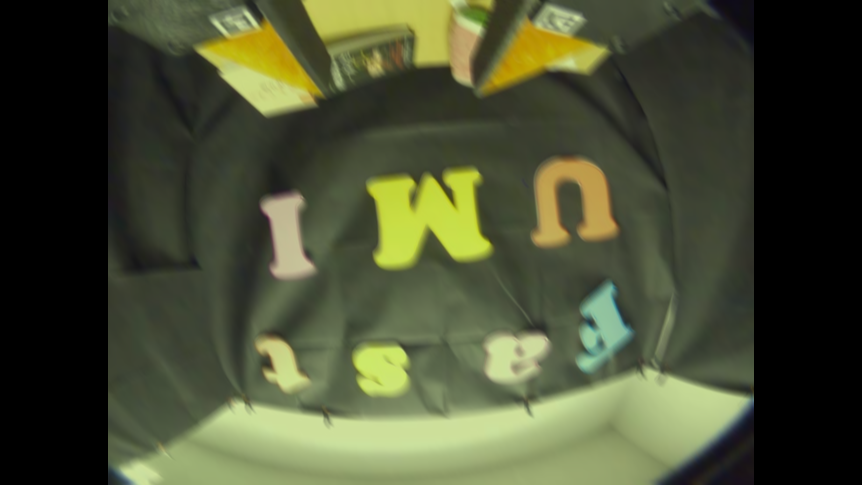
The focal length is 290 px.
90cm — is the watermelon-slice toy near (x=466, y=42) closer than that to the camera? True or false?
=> true
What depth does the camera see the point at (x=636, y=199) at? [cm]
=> 86.8
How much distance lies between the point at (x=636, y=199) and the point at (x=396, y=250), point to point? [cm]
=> 92.3
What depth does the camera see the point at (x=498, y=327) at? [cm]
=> 90.4
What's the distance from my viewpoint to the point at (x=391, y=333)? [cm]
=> 89.5
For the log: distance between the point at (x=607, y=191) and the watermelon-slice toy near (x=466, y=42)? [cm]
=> 74.2
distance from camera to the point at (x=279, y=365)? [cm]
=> 89.1
